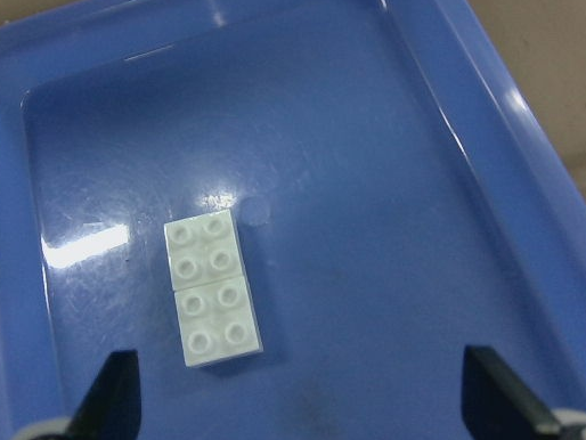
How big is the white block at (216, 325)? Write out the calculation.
Real size ≈ 3.1 cm
Edge pixels: (207, 285), (224, 358)
Size in the image = √((224 - 207)² + (358 - 285)²) = 75 px
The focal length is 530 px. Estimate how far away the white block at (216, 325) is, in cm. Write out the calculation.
Distance = focal length · real size / size in the image = 530 · 3.1 / 75 = 21.9 cm
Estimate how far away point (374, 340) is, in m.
0.234
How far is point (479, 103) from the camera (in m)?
0.248
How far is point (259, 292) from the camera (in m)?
0.248
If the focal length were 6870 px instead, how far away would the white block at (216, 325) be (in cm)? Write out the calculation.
Distance = focal length · real size / size in the image = 6870 · 3.1 / 75 = 284.0 cm
